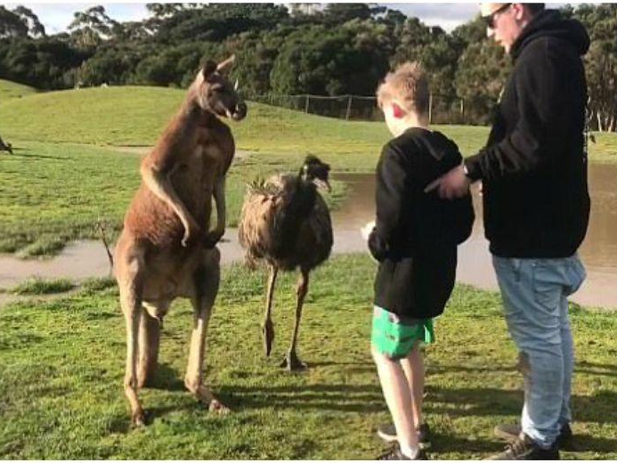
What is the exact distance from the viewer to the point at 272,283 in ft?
18.1

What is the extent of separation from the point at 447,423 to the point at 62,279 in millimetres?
4871

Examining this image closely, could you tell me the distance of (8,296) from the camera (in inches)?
298

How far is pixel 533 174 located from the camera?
347 cm

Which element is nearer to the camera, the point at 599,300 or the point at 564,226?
the point at 564,226

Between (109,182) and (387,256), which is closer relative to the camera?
(387,256)

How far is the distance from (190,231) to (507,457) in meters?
1.78

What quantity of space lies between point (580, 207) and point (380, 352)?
1.02 metres

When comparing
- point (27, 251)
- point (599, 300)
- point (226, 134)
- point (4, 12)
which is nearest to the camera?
point (226, 134)

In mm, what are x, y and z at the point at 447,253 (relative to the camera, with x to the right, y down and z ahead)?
(575, 90, 3627)

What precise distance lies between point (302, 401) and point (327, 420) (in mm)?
323

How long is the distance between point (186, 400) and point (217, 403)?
23 cm

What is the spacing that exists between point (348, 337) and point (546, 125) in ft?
9.98

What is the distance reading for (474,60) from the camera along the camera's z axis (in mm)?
41201

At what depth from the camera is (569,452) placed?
4020mm

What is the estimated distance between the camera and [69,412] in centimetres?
446

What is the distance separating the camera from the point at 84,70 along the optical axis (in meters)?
44.5

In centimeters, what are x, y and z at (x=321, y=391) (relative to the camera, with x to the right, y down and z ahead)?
(7, 89, 488)

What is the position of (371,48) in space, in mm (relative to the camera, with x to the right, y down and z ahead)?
(2589, -7490, 35990)

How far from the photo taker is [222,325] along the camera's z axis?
633 cm

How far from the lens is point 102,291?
25.2 feet

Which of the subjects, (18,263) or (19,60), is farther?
(19,60)

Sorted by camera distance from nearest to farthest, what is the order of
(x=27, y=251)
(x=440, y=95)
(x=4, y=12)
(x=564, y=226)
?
1. (x=564, y=226)
2. (x=27, y=251)
3. (x=440, y=95)
4. (x=4, y=12)
